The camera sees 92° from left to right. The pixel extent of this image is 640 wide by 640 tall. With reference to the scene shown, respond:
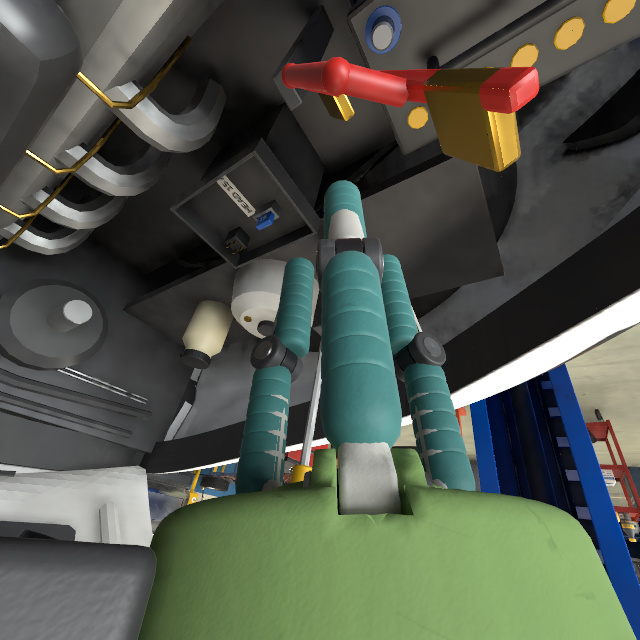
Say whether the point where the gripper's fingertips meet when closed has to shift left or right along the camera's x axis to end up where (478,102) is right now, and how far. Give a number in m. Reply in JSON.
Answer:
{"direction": "right", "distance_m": 0.039}

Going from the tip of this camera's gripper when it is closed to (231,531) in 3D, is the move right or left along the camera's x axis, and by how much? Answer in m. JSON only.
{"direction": "left", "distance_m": 0.021}

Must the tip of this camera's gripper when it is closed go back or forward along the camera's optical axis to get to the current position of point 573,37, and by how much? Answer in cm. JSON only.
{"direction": "forward", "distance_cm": 11.5}

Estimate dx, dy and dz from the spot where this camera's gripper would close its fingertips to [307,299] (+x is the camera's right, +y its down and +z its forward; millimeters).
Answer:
(-15, 15, -2)

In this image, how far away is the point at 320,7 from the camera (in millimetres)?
386

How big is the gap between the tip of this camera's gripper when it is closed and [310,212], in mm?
358

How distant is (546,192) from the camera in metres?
0.734

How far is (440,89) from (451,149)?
0.078 ft

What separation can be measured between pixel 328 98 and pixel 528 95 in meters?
0.177

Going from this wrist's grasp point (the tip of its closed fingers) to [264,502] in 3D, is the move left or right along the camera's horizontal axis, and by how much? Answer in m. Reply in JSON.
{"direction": "left", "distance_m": 0.017}

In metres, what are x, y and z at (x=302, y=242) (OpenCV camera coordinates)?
(-0.031, -0.139, 0.553)

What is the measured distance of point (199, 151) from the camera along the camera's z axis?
580 mm

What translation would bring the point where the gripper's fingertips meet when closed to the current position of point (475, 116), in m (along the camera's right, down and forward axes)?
(0.040, -0.042, -0.029)

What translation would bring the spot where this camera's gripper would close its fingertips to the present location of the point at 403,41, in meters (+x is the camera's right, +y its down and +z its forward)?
(0.061, -0.213, 0.134)

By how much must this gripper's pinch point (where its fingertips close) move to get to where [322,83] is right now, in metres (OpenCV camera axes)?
(-0.009, -0.068, -0.010)

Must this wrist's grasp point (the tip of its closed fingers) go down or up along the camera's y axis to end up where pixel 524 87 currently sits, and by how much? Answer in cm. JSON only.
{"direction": "up", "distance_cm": 3.8}

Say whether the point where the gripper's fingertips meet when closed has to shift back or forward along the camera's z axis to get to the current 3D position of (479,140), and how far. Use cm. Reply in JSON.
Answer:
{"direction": "back", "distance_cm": 2.3}

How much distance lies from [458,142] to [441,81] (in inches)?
0.83

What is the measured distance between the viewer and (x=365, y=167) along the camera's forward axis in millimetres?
533

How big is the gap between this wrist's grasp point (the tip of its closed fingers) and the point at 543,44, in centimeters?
29.2
